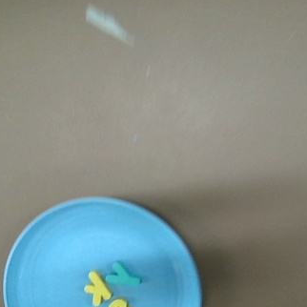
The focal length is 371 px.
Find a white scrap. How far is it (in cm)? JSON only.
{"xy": [108, 23], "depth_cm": 35.5}
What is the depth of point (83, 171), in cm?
37.5
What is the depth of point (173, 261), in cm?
36.4
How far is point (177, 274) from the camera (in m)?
0.366
